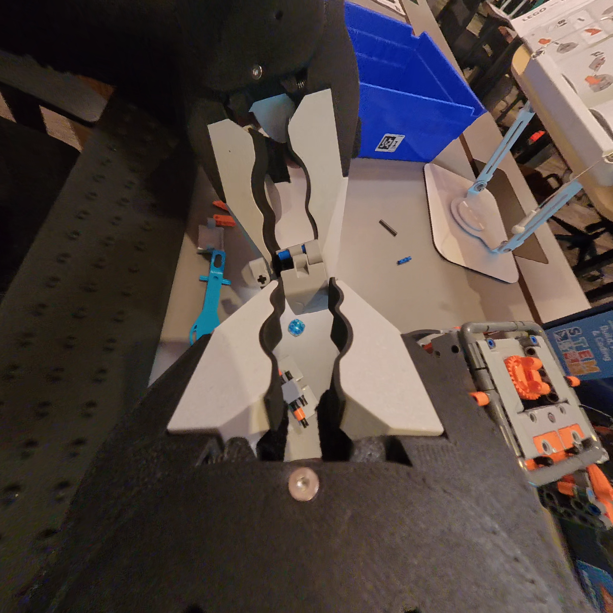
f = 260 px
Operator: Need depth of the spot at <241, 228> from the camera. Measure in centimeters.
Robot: 16 cm
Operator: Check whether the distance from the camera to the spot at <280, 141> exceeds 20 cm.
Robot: No
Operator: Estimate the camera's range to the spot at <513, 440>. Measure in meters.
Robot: 0.15 m
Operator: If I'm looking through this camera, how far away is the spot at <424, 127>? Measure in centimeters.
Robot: 39 cm
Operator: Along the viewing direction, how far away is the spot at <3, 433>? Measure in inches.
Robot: 6 in
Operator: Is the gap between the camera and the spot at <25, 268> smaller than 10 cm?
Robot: No
